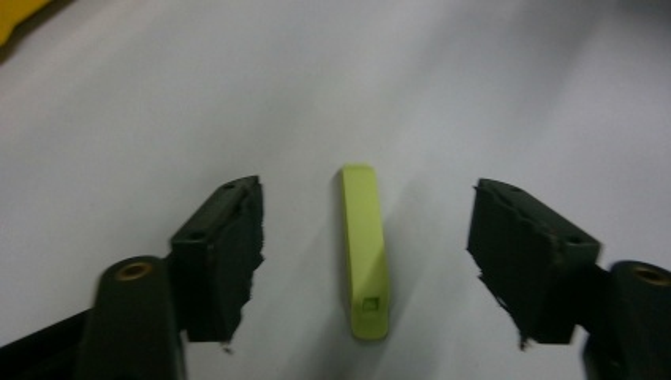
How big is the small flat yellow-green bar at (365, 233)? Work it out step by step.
Physical size ≈ 6.5 cm
Edges: (360, 164), (373, 341)
Size in the image = sqrt((373 - 360)^2 + (341 - 164)^2) = 177 px
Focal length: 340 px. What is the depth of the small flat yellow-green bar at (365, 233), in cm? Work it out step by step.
Distance = focal length * physical size / size in the image = 340 * 6.5 / 177 = 12.5 cm
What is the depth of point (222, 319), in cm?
7.1
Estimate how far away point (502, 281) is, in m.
0.083
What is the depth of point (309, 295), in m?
0.126
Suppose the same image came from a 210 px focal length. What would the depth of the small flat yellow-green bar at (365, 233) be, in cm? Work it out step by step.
Distance = focal length * physical size / size in the image = 210 * 6.5 / 177 = 7.7 cm
